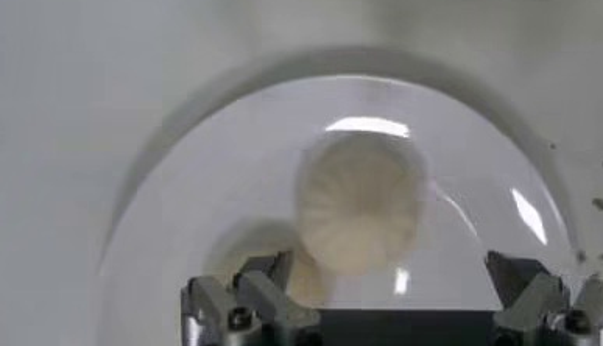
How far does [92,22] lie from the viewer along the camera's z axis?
0.347 meters

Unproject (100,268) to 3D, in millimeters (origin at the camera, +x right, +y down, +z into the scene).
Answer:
(-129, 62, 356)

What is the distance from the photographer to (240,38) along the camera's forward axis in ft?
1.143

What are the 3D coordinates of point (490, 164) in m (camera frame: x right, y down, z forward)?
(0.127, -0.006, 0.331)

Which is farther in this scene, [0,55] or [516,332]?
[0,55]

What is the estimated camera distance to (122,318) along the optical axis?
338 mm

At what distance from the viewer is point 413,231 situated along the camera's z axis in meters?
0.325

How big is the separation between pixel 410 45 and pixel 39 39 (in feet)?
0.804

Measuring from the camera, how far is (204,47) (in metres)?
0.349

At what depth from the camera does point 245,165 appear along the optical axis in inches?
13.33

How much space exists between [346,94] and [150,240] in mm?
154

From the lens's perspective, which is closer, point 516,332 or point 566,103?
point 516,332

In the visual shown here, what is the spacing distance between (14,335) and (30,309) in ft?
0.062

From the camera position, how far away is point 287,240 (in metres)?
0.350

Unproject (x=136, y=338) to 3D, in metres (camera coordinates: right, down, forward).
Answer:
(-0.102, 0.103, 0.342)

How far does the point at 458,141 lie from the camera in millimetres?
332

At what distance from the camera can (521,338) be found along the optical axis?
0.144 m

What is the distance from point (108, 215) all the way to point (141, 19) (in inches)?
5.15

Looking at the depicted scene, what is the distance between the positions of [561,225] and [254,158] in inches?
8.30

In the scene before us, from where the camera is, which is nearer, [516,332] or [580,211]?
[516,332]

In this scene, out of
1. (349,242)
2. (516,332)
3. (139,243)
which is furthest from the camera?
(139,243)

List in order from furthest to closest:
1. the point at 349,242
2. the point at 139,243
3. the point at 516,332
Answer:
1. the point at 139,243
2. the point at 349,242
3. the point at 516,332

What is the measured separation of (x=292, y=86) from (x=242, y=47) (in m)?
0.052
